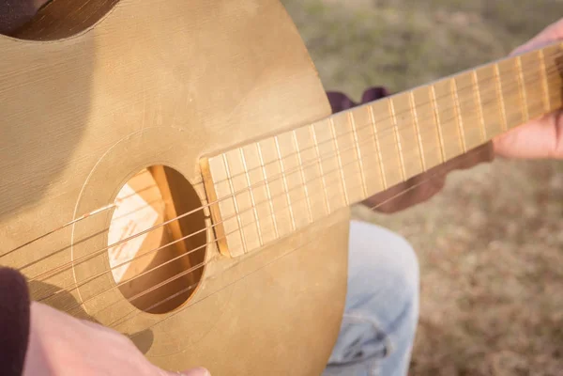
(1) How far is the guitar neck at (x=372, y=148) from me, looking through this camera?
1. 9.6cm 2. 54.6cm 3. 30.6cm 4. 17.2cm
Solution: 2
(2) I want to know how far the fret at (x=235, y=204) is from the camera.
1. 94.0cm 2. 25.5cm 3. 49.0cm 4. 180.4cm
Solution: 3
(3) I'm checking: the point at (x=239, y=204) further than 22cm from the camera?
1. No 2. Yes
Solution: 2
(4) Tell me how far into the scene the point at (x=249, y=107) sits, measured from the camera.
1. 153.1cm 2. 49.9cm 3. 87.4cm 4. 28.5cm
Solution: 2
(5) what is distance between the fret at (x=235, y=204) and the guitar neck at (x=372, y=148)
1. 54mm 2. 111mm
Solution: 2
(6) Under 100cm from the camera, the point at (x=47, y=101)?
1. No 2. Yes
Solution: 2
